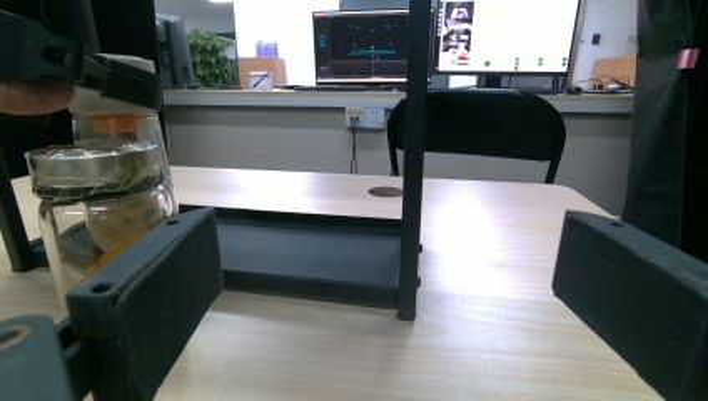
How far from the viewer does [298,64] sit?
12.972 ft

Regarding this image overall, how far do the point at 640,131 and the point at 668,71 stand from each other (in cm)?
18.8

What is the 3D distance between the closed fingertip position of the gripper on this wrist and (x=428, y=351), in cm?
14.3

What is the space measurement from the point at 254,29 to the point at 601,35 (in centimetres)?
354.9

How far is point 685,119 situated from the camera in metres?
1.08

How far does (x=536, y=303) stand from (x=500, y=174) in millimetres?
1340

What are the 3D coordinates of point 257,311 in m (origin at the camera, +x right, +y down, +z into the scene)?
(-0.067, 0.078, 0.259)

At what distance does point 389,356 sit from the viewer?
217 millimetres

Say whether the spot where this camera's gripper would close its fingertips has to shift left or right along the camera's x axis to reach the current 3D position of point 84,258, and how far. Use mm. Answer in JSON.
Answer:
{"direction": "left", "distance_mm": 147}

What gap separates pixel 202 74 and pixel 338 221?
379.5 centimetres

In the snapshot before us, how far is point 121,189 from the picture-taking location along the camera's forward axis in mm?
188

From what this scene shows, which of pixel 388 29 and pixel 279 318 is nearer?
pixel 279 318

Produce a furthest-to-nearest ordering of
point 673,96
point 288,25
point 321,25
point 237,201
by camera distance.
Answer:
point 288,25
point 321,25
point 673,96
point 237,201

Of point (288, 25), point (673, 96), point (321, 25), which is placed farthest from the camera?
point (288, 25)

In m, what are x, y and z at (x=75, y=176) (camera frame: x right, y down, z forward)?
(-0.136, -0.012, 0.179)

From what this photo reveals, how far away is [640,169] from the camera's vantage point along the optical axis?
1.18 m

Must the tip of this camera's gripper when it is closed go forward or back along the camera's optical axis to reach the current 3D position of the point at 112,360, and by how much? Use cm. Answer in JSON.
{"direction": "back", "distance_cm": 5.8}

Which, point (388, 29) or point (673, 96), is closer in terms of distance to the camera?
point (673, 96)

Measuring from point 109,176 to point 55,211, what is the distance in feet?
0.10

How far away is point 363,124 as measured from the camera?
1.62 metres

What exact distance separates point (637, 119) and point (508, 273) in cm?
123.7

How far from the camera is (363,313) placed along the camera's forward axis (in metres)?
0.26

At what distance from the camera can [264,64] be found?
12.850ft

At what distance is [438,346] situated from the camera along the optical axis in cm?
22.6

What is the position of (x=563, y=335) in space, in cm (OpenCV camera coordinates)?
(13.8, 8.7, 23.7)

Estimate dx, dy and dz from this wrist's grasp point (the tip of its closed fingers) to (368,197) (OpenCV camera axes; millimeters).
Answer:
(14, -11, 392)

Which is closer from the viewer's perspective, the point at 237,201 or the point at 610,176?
the point at 237,201
